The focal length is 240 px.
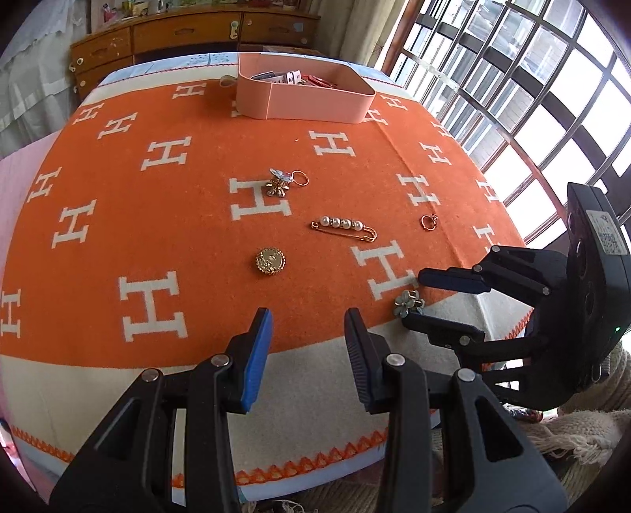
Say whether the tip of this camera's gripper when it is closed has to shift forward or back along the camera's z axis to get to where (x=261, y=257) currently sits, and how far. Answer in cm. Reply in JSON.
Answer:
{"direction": "forward", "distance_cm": 3.0}

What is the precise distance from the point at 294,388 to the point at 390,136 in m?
0.31

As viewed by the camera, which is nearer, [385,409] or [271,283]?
[385,409]

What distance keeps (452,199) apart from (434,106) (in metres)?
0.65

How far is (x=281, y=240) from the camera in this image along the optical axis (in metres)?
0.17

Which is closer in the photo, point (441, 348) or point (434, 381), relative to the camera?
point (434, 381)

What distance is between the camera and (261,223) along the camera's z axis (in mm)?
178

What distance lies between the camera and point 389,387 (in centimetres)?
6.8

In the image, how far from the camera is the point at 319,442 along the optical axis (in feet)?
0.36

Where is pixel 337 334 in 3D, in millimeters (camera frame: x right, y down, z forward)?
(19, 55, 150)

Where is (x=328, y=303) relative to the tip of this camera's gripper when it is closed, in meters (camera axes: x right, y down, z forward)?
(0.013, 0.002, 0.029)

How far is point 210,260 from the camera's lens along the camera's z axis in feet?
0.51

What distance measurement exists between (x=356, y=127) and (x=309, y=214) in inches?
6.68

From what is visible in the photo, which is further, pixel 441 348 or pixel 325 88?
pixel 325 88

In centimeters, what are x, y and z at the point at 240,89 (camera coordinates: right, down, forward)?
(-7.6, -17.6, 22.0)

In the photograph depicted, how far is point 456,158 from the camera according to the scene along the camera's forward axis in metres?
0.32

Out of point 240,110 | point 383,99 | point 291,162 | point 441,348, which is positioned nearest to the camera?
point 441,348

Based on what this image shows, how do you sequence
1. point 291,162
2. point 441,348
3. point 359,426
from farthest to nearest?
point 291,162 → point 441,348 → point 359,426

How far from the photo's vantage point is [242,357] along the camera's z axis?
8.1cm

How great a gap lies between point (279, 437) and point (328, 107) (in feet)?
1.04

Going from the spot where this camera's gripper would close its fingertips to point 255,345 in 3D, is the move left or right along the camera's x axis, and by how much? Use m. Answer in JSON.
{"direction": "left", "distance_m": 0.021}

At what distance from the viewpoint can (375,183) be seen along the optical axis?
23.1 cm

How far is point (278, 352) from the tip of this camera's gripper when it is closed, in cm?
3.4

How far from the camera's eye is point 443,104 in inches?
24.17

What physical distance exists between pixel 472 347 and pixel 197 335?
0.560 ft

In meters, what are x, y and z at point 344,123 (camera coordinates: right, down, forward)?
(0.045, -0.161, 0.281)

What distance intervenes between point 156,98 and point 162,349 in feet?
1.05
